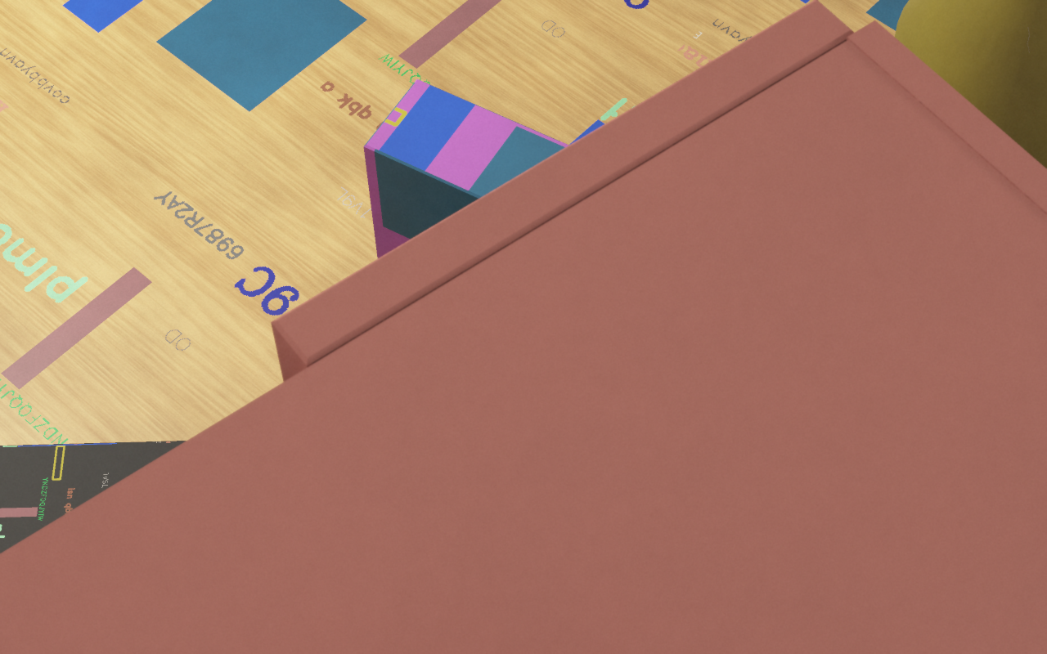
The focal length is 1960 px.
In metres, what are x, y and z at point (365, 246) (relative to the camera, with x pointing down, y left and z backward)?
(-0.039, 0.077, -0.948)

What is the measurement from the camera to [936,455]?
1.300ft

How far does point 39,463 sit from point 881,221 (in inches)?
18.91

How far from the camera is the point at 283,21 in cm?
103.1

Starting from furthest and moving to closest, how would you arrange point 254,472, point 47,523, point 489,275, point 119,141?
point 119,141 > point 47,523 > point 489,275 > point 254,472

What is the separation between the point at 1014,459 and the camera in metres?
0.395

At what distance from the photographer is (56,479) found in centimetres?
80.7

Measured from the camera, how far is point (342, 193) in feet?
3.172

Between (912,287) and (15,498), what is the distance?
48.8cm

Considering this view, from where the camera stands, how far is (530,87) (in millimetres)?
1004

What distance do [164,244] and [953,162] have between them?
1.901ft

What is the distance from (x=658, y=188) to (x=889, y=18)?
628 mm

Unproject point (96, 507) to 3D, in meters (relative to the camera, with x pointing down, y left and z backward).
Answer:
(0.036, 0.085, -0.392)

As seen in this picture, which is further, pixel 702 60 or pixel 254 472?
pixel 702 60

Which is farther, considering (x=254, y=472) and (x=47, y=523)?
(x=47, y=523)

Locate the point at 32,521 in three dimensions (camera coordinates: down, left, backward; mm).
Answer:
(79, 200, -797)

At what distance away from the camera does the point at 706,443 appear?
398mm

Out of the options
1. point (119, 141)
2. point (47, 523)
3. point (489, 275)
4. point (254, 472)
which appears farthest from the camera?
point (119, 141)

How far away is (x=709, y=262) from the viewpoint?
16.68 inches

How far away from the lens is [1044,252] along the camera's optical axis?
1.392 ft

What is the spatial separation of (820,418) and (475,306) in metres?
0.077

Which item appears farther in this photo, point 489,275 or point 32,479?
point 32,479
